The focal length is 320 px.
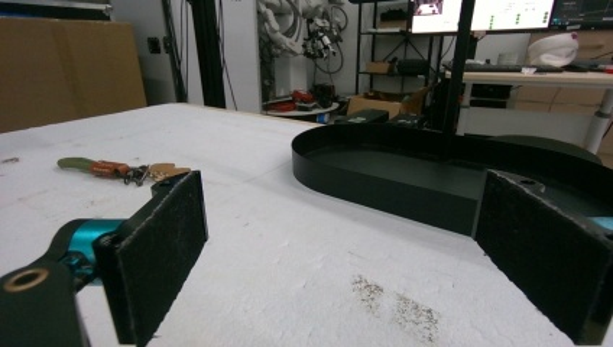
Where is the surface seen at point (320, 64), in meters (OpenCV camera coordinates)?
(0.159, -1.250, 3.615)

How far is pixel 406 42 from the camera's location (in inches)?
127.81

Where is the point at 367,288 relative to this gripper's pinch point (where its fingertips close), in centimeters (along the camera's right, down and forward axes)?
(2.7, 6.1, 7.0)

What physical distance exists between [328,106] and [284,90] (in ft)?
1.697

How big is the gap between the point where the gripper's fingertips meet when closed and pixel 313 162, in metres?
0.178

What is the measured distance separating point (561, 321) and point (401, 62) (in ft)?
10.975

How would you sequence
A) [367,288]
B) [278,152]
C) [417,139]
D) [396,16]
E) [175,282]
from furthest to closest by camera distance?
[396,16] → [278,152] → [417,139] → [367,288] → [175,282]

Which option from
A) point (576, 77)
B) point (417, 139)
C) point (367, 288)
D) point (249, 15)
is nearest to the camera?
point (367, 288)

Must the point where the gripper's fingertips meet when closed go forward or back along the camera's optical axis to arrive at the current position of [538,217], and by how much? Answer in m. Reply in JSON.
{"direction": "back", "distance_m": 0.039}

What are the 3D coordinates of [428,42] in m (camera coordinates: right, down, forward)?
(1.236, -1.318, 3.161)

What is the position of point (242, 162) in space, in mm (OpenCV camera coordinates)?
(-76, -12, 374)

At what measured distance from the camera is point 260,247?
0.219 m

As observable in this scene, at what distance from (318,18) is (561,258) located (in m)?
3.430

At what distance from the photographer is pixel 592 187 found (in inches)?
10.84

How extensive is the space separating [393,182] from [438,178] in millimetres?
99

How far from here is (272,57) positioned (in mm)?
3301

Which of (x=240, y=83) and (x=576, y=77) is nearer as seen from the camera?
(x=576, y=77)

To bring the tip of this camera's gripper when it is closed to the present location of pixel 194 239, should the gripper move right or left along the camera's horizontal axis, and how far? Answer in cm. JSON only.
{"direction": "left", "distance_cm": 4.1}

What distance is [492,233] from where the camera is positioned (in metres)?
0.092

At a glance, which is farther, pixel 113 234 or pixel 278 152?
pixel 278 152

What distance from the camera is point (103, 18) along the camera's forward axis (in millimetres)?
2155

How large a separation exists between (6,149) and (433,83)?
2989mm

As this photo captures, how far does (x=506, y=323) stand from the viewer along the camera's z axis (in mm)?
158

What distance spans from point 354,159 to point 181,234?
305mm

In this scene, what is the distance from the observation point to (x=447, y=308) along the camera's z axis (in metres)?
0.167

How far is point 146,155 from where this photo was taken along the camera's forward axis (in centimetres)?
40.1

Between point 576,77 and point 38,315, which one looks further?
point 576,77
